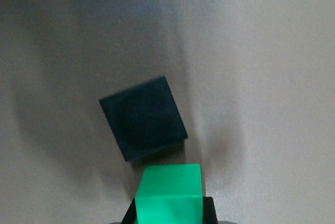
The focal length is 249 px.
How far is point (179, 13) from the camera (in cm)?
15.2
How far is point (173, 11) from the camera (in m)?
0.151
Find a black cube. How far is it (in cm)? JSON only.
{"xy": [143, 118], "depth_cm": 12.6}
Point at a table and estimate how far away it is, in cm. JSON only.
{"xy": [303, 93], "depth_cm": 16.4}
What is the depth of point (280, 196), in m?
0.172
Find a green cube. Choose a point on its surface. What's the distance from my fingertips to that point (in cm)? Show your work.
Where the fingertips would meet: at (173, 210), depth ≈ 16.4 cm
Green cube: at (170, 214), depth ≈ 12.7 cm
Forward = object depth - fingertip depth = 12.7 - 16.4 = -3.7 cm
Right of the fingertips ≈ 0.1 cm
Down from the fingertips ≈ -1.1 cm
Straight-line distance = √(forward² + right² + down²) = √((-3.7)² + 0.1² + (-1.1)²) = 3.9 cm
